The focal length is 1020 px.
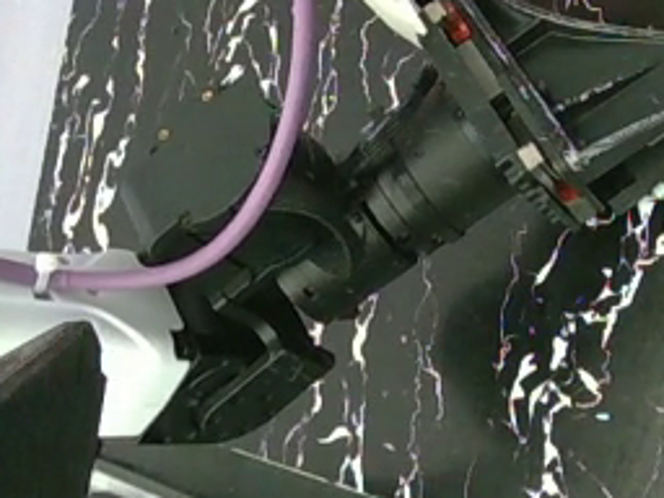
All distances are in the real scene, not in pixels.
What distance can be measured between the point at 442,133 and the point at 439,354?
143 mm

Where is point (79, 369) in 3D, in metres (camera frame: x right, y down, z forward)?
(-0.035, 0.017, 0.144)

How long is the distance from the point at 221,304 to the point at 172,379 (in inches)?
1.36

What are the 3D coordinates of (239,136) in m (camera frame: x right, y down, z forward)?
(-0.032, -0.040, 0.365)

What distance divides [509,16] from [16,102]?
1.827ft

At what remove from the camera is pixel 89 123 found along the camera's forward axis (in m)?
0.775

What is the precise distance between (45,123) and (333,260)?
0.502 metres

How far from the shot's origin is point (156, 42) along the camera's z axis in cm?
72.6

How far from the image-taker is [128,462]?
681 millimetres

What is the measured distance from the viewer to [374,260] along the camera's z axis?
1.354 feet

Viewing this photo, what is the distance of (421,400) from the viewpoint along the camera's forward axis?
50.3cm

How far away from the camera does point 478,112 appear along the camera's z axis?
380mm

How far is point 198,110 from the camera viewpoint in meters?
0.375

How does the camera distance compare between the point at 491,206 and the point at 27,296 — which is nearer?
the point at 27,296

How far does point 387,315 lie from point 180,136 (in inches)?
7.49

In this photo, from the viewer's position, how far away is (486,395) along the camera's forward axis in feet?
1.559

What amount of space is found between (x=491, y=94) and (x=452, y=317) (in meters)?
0.149

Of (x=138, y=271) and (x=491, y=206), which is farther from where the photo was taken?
(x=491, y=206)

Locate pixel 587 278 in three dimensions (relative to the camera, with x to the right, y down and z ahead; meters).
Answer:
(0.113, 0.013, 0.445)

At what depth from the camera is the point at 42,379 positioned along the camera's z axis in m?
0.129
